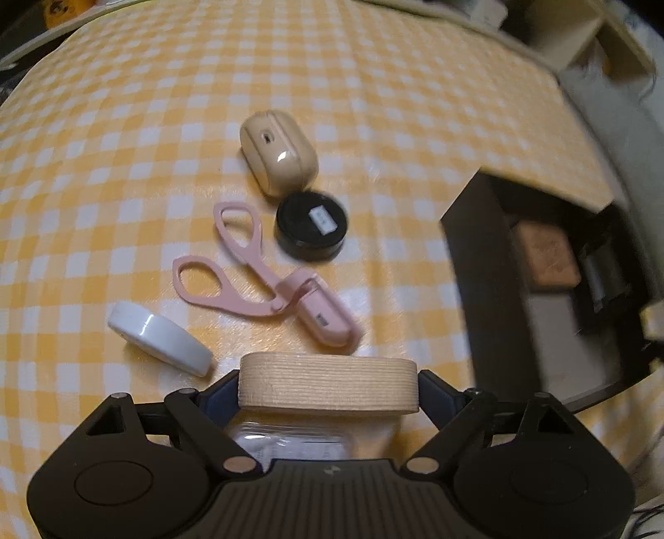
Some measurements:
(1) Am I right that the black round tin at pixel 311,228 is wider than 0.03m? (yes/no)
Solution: Yes.
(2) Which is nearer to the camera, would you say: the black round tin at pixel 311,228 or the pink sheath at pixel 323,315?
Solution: The pink sheath is the nearer one.
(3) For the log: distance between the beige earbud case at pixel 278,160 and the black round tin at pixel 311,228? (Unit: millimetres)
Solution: I'd say 52mm.
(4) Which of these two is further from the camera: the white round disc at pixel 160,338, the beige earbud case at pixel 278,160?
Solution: The beige earbud case, by depth.
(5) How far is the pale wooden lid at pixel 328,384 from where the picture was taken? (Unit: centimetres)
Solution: About 12.4cm from the camera.
